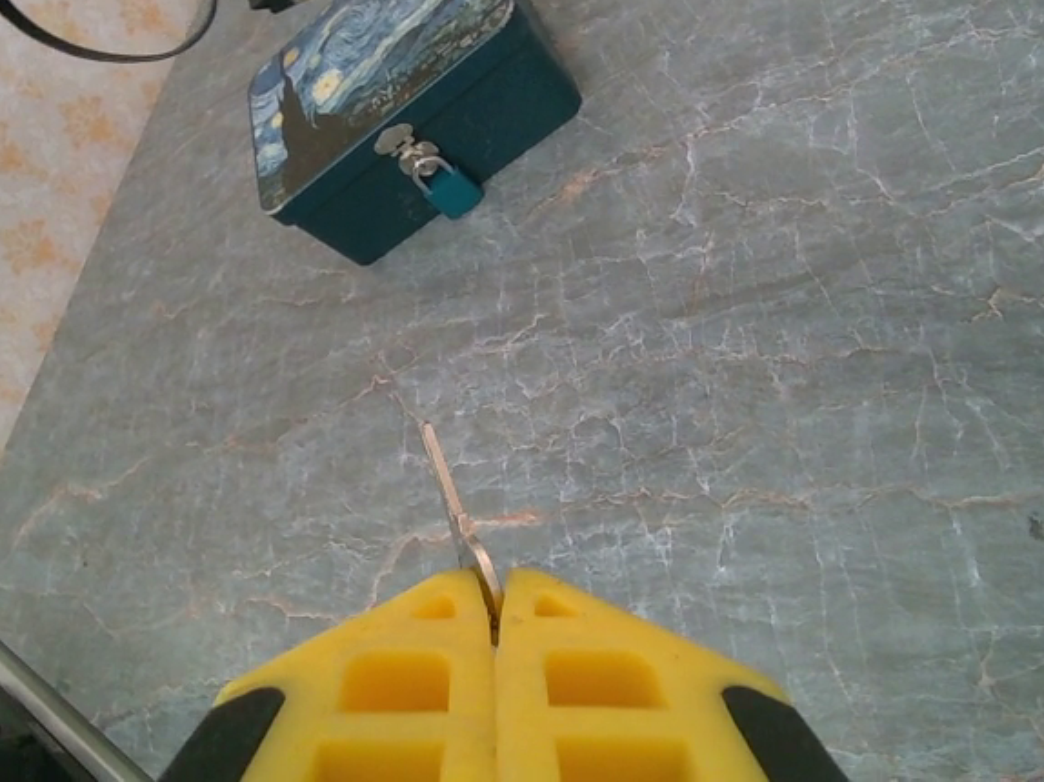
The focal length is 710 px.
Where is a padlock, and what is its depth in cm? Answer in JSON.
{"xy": [451, 191], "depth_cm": 39.3}
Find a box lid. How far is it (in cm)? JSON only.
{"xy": [408, 26], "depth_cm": 37.0}
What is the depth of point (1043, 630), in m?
0.207
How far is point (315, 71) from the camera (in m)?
0.408
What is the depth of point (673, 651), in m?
0.070
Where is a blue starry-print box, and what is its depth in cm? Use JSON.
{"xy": [428, 77], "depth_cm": 34.6}
